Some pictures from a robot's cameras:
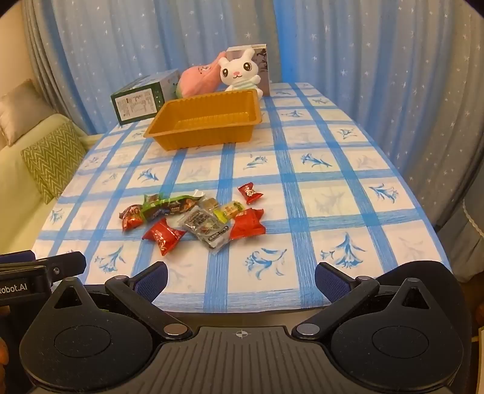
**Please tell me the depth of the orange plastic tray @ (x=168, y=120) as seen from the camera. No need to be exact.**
590mm

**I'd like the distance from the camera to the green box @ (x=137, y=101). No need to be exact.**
669mm

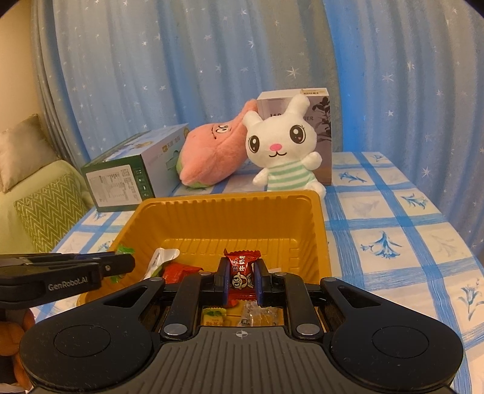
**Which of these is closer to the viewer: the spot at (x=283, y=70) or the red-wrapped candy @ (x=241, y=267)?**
The red-wrapped candy @ (x=241, y=267)

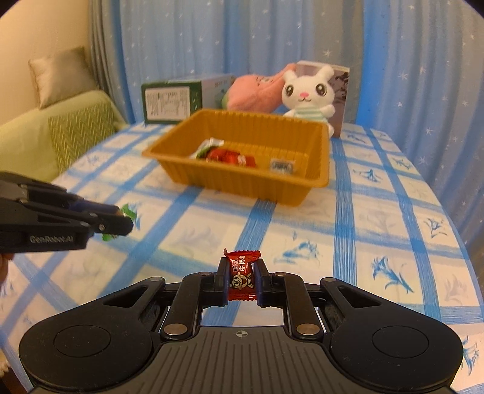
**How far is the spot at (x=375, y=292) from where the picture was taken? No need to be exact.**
205mm

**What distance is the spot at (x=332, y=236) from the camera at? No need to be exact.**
274mm

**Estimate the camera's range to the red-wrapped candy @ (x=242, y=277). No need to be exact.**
128mm

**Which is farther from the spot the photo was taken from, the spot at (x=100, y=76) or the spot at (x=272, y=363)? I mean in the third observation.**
The spot at (x=100, y=76)

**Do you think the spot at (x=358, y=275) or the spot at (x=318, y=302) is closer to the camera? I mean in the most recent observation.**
The spot at (x=318, y=302)

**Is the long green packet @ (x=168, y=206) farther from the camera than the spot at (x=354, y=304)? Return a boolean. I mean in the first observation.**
True

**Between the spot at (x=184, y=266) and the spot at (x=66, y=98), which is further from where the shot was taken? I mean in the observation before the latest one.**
The spot at (x=66, y=98)

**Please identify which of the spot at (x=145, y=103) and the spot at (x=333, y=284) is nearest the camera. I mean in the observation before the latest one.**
The spot at (x=333, y=284)

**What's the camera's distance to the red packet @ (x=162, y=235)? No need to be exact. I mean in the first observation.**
311mm

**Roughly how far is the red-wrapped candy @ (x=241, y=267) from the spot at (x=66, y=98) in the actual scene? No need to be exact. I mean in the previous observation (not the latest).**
1427mm

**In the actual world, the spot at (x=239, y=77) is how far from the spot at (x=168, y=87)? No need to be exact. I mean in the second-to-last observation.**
259mm

